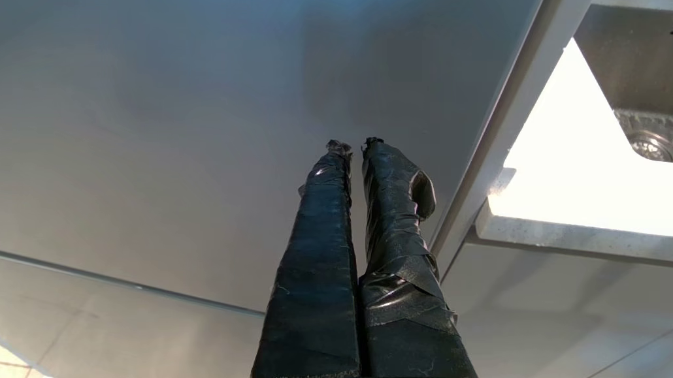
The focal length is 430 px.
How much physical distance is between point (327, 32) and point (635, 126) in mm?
900

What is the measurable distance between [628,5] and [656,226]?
1.668ft

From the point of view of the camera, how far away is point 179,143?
239mm

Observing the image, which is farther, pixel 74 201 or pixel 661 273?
pixel 661 273

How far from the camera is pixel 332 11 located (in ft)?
0.534

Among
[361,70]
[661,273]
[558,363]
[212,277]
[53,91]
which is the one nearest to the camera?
[361,70]

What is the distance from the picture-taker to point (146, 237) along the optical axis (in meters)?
0.332

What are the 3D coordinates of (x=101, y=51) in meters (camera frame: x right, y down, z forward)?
(-0.114, -0.067, 0.200)

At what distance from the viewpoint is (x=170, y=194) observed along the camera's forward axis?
0.916ft

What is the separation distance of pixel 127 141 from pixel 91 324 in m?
0.410

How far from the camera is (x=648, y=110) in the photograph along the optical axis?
0.881m

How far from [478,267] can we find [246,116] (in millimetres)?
380

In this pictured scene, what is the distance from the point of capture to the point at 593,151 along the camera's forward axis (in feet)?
1.560

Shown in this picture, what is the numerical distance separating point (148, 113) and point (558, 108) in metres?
0.468

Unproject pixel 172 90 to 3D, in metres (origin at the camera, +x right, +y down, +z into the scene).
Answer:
(-0.083, -0.050, 0.211)

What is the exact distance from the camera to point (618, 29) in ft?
2.530

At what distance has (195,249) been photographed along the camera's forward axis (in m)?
0.333

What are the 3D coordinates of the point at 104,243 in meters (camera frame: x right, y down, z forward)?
(-0.200, 0.047, 0.352)

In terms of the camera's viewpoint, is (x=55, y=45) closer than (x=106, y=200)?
Yes

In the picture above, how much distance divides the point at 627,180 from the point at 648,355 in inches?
14.37

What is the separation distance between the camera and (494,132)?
35.8 centimetres

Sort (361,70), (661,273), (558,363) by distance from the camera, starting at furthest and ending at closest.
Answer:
1. (558,363)
2. (661,273)
3. (361,70)

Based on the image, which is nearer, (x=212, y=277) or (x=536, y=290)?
(x=212, y=277)
